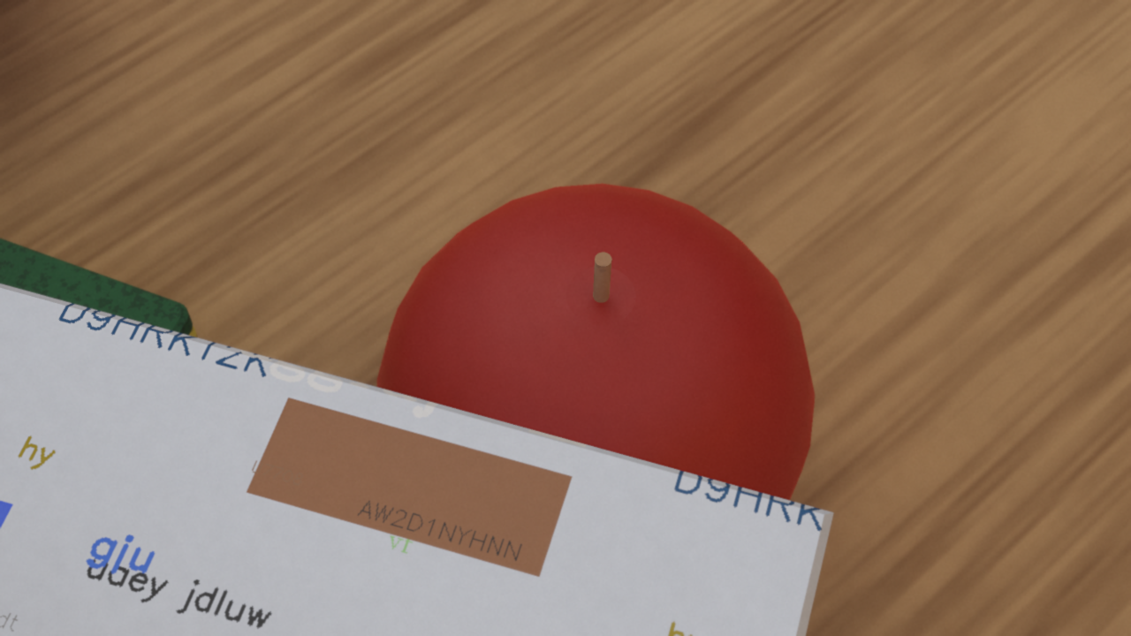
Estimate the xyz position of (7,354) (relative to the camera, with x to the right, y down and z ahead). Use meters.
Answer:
(-0.051, 0.003, 0.141)

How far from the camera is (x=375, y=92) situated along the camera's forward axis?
0.344 metres

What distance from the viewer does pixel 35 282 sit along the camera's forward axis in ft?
0.936

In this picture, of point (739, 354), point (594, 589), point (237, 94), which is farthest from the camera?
point (237, 94)

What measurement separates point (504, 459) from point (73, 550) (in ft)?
0.122

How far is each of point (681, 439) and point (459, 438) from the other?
9.9cm

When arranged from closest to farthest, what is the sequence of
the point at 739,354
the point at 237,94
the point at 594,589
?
the point at 594,589 < the point at 739,354 < the point at 237,94

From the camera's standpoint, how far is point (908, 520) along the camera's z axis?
0.293 metres

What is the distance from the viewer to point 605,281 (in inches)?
9.13

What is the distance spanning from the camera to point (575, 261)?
241mm

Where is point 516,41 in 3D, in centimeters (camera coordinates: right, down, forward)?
(-1.1, -6.2, 35.2)

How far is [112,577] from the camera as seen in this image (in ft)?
0.428

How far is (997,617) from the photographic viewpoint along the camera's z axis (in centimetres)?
28.3

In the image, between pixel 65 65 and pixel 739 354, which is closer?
pixel 739 354

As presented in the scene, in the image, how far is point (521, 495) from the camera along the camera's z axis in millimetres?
135

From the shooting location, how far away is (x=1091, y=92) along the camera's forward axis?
346 millimetres

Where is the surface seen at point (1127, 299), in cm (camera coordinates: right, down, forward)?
(11.5, -0.4, 31.9)

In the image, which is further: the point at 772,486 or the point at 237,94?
the point at 237,94

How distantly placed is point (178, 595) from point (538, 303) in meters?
0.114

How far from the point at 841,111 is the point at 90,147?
163mm

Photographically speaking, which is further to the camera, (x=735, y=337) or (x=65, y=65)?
(x=65, y=65)

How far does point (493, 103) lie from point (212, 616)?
0.742 ft

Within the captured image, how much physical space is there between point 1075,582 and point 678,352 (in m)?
0.103
